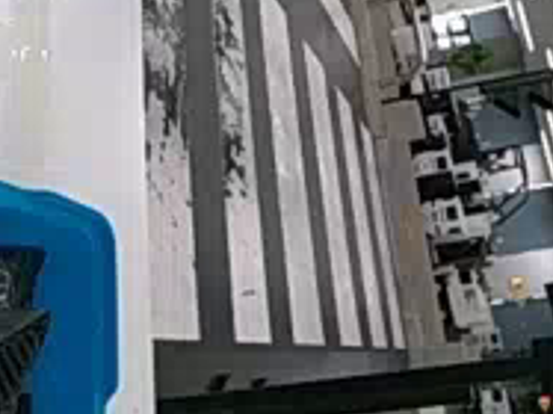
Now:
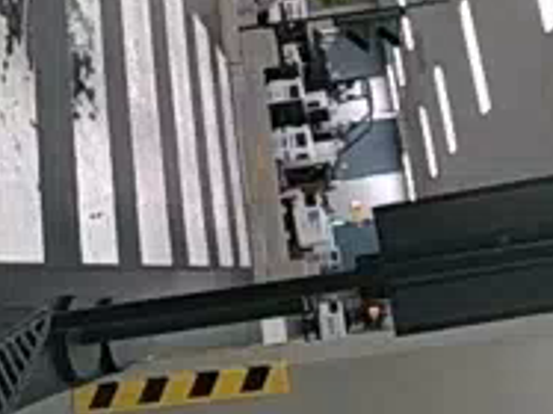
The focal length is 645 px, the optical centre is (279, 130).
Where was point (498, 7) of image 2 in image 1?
out of view
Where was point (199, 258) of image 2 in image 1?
[351, 339]
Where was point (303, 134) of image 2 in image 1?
[453, 207]
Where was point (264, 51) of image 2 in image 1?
[409, 123]
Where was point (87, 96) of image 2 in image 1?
[237, 173]
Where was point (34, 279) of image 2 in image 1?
[192, 357]
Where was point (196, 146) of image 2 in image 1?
[344, 222]
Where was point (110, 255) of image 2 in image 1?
[263, 334]
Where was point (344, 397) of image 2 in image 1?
out of view
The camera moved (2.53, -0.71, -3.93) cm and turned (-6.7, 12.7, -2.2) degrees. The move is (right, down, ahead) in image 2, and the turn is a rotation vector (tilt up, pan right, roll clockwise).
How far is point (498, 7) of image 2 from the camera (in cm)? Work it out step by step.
In image 1: out of view, so can't triangulate
Depth by eye ≈ 592.1 cm
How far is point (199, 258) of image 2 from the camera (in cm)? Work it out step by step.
In image 1: (351, 339)
Lens distortion: small
With the camera's turn undone = (351, 339) rotated by (6.7, -12.7, 2.2) degrees = (201, 258)
Shift in x = 201 - 199 = 2 px, too small to triangulate
Depth by eye ≈ 460.1 cm
